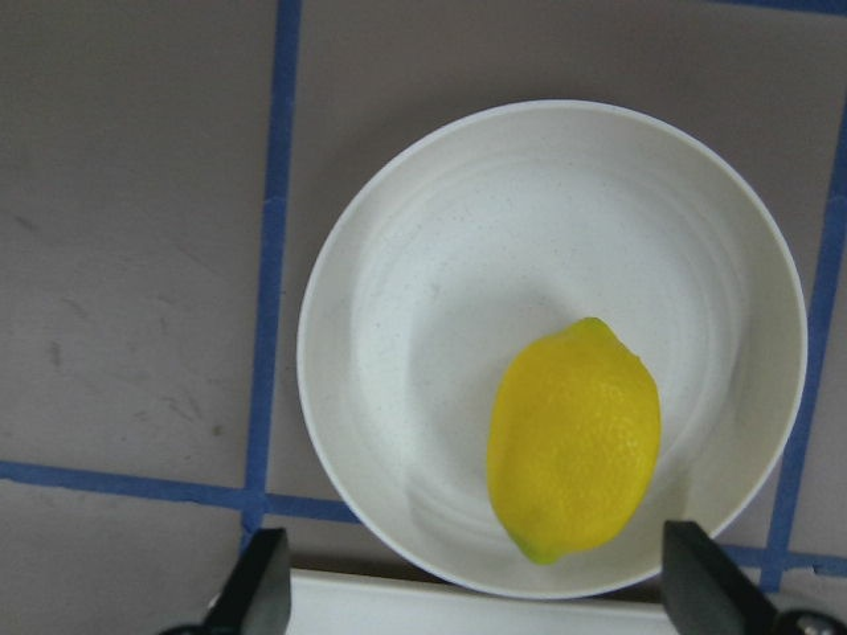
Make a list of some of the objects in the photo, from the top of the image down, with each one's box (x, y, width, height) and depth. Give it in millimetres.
- white bowl: [298, 101, 508, 497], 255 mm
- yellow lemon: [487, 318, 173, 246], 211 mm

